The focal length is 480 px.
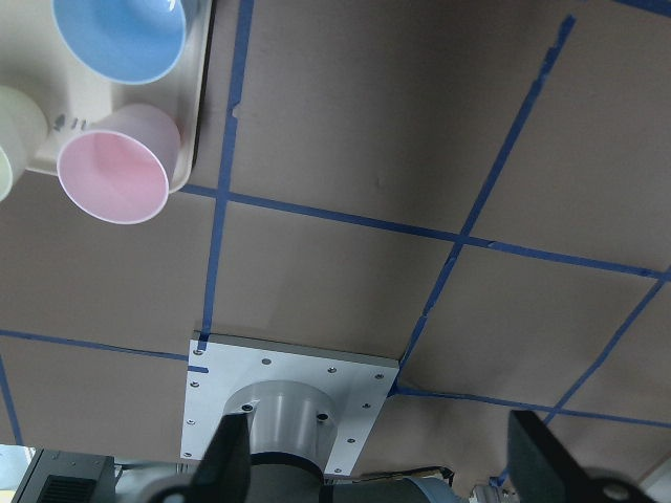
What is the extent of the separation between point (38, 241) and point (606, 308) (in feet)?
2.007

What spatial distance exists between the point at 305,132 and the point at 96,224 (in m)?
0.232

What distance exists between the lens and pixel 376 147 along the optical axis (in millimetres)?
432

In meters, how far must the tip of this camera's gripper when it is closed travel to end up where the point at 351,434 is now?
0.530

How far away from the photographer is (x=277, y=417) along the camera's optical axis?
0.566m

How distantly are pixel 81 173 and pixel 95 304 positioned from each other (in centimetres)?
23.9

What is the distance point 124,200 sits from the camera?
36.5 centimetres

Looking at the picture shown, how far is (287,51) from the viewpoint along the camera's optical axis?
387 mm

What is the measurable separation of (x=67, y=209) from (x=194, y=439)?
361mm

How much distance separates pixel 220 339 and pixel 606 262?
1.403 ft

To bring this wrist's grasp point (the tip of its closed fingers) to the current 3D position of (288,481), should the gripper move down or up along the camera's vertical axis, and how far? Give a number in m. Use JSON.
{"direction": "down", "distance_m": 0.171}

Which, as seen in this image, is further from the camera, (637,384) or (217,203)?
(637,384)

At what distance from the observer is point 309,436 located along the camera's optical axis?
0.577 m

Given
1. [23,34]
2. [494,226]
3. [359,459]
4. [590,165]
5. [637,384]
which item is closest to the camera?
[23,34]

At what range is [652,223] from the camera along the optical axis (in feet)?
1.555

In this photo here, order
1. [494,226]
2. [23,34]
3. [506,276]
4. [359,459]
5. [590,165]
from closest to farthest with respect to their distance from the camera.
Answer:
[23,34] → [590,165] → [494,226] → [506,276] → [359,459]

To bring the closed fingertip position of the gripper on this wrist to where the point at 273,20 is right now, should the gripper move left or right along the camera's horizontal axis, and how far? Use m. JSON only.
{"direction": "left", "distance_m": 0.063}

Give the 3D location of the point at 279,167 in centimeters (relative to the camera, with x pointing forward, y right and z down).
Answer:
(44.5, -5.6, -7.7)

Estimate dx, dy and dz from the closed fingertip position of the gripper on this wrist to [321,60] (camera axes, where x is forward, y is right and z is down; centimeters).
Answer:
(23.0, -2.7, -21.2)

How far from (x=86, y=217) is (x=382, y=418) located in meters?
0.441

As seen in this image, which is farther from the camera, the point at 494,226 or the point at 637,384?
the point at 637,384

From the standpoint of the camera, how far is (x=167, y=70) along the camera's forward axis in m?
0.310

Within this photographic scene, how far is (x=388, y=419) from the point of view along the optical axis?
2.160 ft

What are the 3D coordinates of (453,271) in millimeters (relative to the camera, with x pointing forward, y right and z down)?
(512, 120, 22)

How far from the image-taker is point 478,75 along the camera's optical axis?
395 millimetres

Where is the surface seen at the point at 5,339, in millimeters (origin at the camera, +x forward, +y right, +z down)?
(578, -400, 106)

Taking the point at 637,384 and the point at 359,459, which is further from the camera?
the point at 359,459
